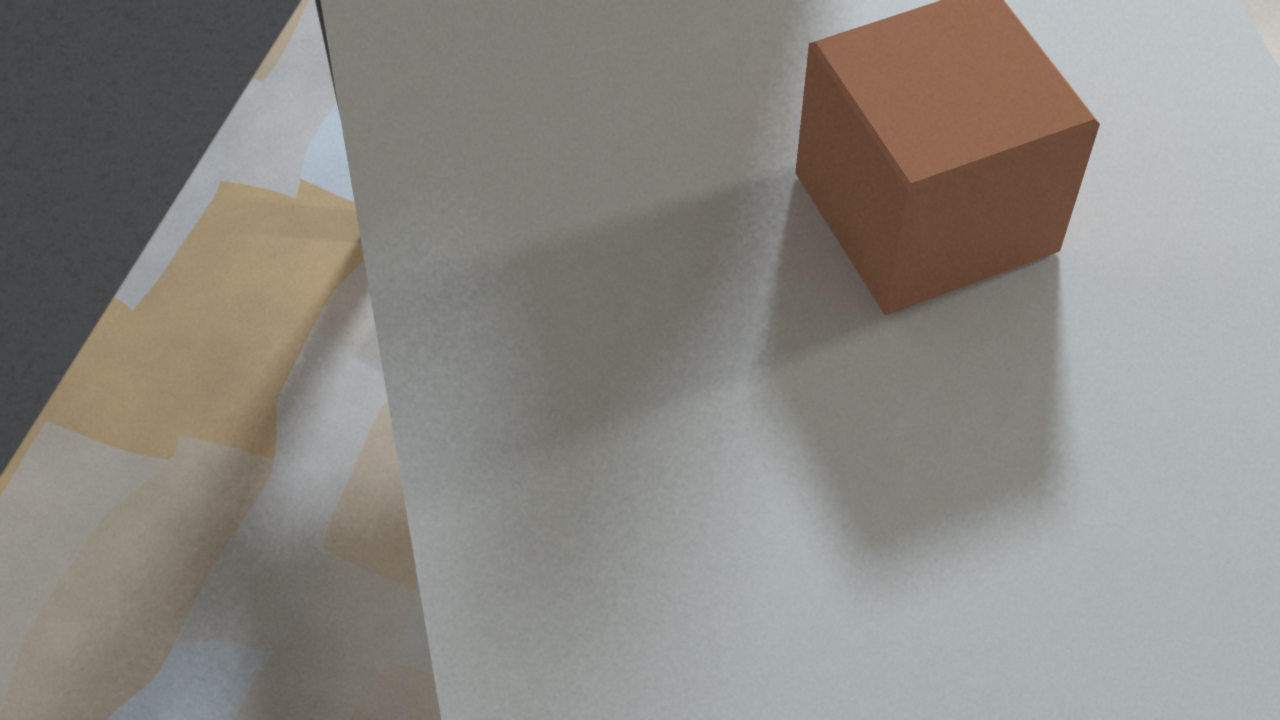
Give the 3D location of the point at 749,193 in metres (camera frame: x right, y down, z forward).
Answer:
(0.023, -0.035, 0.365)

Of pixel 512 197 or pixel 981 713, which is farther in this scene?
pixel 512 197

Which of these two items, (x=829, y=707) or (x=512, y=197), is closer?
(x=829, y=707)

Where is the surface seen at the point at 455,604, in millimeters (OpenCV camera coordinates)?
(-33, 43, 312)

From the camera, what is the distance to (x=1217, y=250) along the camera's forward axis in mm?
356

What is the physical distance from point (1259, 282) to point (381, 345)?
175 millimetres

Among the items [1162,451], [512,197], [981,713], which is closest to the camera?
[981,713]

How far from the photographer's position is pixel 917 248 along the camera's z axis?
33.2 centimetres

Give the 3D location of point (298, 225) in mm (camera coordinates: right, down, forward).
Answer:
(-163, -64, 840)

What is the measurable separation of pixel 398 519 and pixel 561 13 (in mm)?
393

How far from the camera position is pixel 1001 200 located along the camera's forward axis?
0.330 m

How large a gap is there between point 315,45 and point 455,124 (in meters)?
0.557

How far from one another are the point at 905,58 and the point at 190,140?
1476 millimetres

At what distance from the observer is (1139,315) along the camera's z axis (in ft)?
1.139

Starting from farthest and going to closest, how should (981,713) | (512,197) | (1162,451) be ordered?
1. (512,197)
2. (1162,451)
3. (981,713)

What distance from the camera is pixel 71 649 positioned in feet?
2.351

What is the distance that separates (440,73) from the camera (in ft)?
1.262

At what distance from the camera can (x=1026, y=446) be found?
330 mm

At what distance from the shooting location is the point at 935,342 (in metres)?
0.344

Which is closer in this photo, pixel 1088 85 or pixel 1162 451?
pixel 1162 451

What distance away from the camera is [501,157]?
1.217 ft

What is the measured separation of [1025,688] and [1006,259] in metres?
0.089

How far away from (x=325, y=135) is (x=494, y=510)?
1.905 feet
